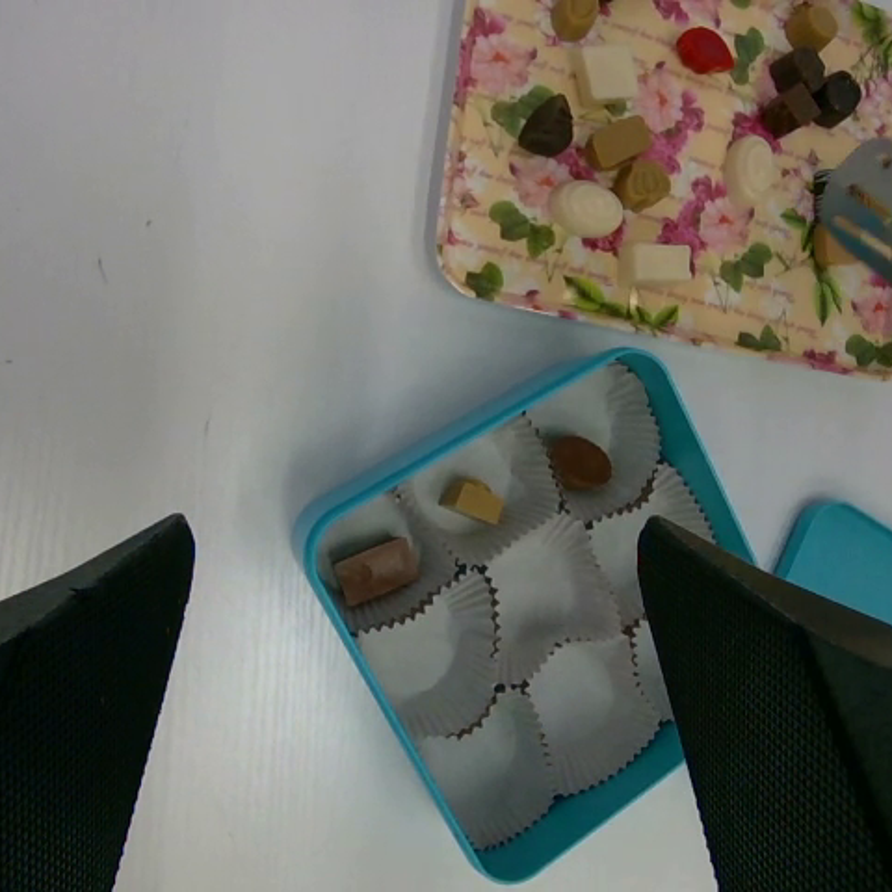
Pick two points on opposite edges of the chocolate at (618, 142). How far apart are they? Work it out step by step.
Real size ~ 3.3 cm
Edges: (589, 159), (646, 127)
Size in pixels = sqrt((646 - 589)**2 + (159 - 127)**2) = 65 px
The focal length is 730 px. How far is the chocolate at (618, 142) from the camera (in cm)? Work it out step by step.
Depth = focal length * real size / size in pixels = 730 * 3.3 / 65 = 37.1 cm
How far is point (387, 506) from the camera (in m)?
0.343
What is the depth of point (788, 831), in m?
0.091
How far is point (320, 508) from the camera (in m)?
0.317
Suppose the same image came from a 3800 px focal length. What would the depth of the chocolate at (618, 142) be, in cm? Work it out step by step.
Depth = focal length * real size / size in pixels = 3800 * 3.3 / 65 = 192.9 cm
